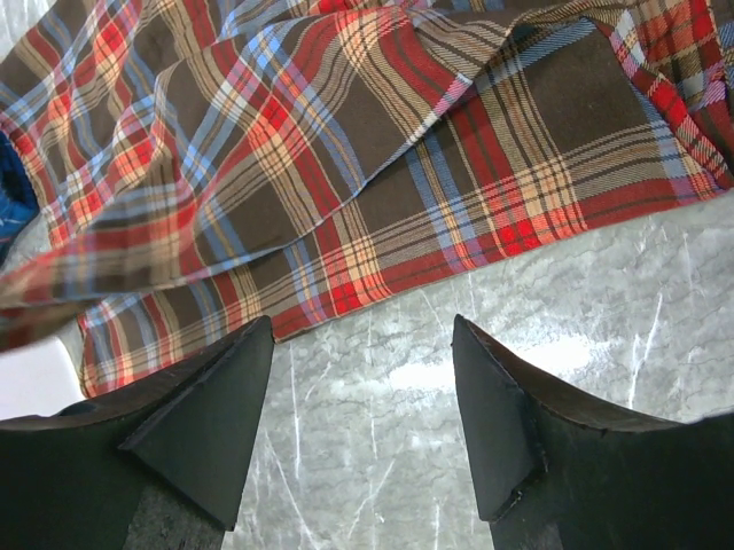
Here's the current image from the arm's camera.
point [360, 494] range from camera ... 33.4 cm
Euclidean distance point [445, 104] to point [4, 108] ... 56.6 cm
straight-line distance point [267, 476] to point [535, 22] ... 38.9 cm
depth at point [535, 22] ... 19.1 cm
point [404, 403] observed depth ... 29.7 cm
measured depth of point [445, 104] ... 20.0 cm
